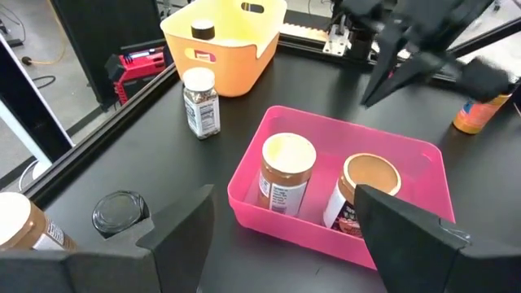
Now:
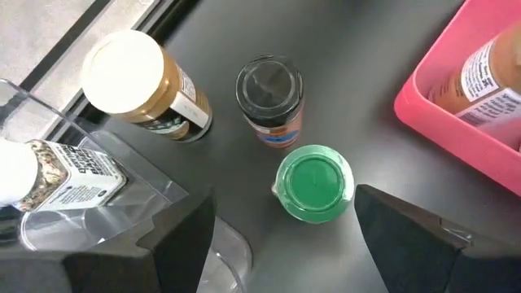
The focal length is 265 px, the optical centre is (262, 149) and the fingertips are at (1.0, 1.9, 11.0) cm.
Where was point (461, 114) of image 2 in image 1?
[270, 208]
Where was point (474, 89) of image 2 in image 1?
[264, 189]
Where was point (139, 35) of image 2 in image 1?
[12, 194]
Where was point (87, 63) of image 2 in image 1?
out of view
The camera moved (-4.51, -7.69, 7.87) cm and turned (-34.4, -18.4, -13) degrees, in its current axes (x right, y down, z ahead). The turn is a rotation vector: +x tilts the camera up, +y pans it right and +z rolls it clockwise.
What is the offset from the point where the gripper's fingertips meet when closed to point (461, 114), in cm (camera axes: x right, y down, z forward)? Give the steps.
Same point in image 1: (270, 208)
Lens distortion: small
Corrected for the turn = (270, 208) rotated by (34.4, 18.4, 13) degrees = (368, 53)
Shift in x = 368 - 461 = -93 px
Pixels from centre = 368 - 262 = 106 px
Depth = (focal length * move right - pixels from centre * move ahead) / shift = (265 * (-4.51) - 106 * 7.87) / (-93) = (-1195.15 - 834.22) / (-93) = -2029.37 / (-93) = 21.8 cm
Right of the camera ~ 16.6 cm
Down from the camera ~ -2.9 cm
From the fingertips = (right, down, depth) - fingertips = (16.6, -2.9, 21.8) - (1.0, 1.9, 11.0) = (15.6, -4.8, 10.8) cm
Would the fingertips close on that exact spot? no
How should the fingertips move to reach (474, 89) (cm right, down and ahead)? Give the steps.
Same point in image 1: (264, 189)
Lens distortion: small
Corrected for the turn = (264, 189) rotated by (34.4, 18.4, 13) degrees = (369, 29)
Shift in x = 369 - 474 = -105 px
Pixels from centre = 369 - 262 = 107 px
Depth = (focal length * move right - pixels from centre * move ahead) / shift = (265 * (-4.51) - 107 * 7.87) / (-105) = (-1195.15 - 842.09) / (-105) = -2037.24 / (-105) = 19.4 cm
Right of the camera ~ 15.7 cm
Down from the camera ~ -4.4 cm
From the fingertips = (right, down, depth) - fingertips = (15.7, -4.4, 19.4) - (1.0, 1.9, 11.0) = (14.7, -6.3, 8.4) cm
Would the fingertips close on that exact spot? no
